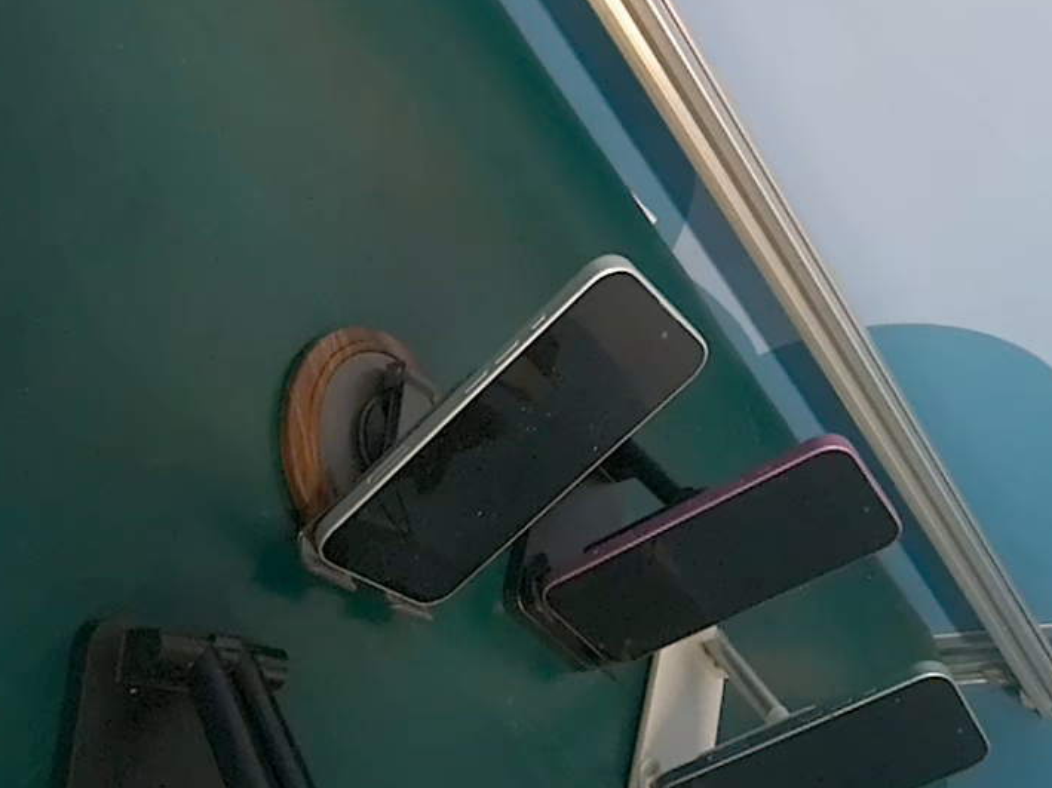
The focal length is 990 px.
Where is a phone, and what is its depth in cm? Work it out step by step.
Pixel: (597, 365)
Endpoints: (353, 587), (665, 299)
Span in pixels = √((665 − 353)² + (587 − 299)²) = 425 px
Physical span ≈ 14.7 cm
Depth = focal length × physical span ÷ span in pixels = 990 × 14.7 ÷ 425 = 34.2 cm
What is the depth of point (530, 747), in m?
0.423
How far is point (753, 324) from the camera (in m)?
0.661
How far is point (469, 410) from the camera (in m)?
0.328
